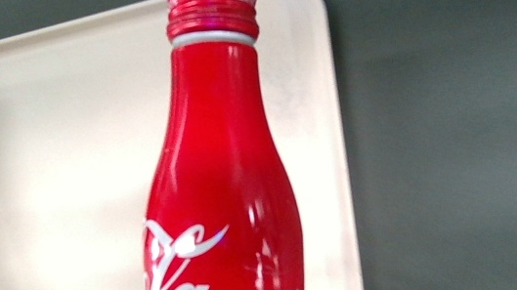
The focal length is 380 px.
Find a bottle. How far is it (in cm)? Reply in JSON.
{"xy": [222, 235], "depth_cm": 10.6}
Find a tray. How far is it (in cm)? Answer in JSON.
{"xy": [52, 113], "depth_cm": 29.7}
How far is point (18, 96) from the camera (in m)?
0.301
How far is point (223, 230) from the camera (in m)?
0.106
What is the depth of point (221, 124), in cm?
10.9
